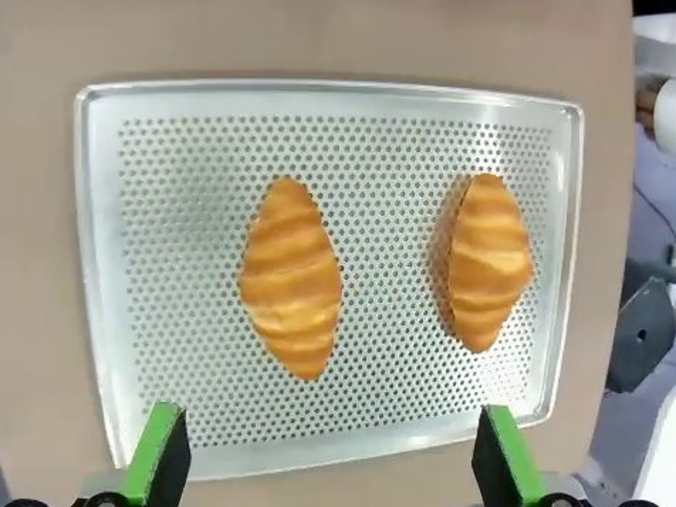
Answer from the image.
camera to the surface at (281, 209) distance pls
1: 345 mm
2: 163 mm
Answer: 1
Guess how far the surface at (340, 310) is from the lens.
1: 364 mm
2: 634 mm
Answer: 1
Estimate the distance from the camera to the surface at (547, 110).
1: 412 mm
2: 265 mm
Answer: 1
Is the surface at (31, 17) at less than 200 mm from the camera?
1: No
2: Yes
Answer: 1
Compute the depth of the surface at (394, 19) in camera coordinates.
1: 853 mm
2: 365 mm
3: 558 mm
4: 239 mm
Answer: 2
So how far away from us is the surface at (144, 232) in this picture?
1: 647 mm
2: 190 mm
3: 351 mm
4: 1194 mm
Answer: 3
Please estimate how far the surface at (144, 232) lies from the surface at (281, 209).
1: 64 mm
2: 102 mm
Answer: 2
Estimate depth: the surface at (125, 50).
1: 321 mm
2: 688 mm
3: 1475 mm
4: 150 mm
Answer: 1
